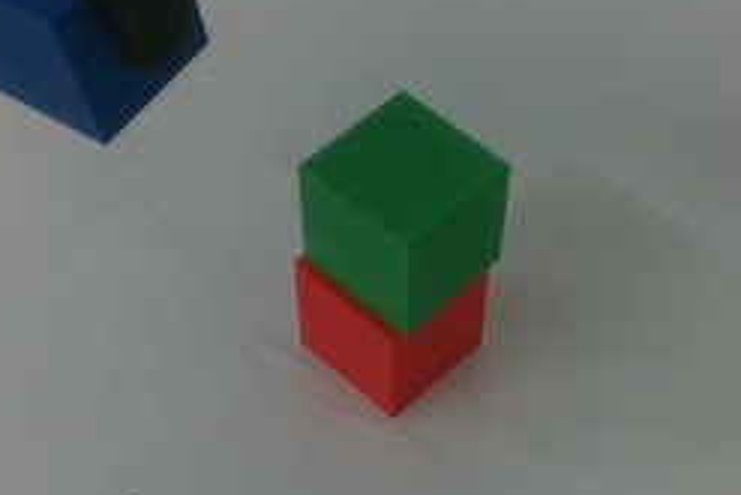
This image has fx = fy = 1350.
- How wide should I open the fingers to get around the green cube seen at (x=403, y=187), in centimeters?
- 6.7 cm
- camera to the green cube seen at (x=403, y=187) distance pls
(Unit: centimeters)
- 43.5 cm
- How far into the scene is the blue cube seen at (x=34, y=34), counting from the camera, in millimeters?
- 351 mm
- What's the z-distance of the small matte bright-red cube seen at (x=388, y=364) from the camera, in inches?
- 19.0 in
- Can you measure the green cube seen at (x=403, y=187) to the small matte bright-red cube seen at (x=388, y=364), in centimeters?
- 7.6 cm
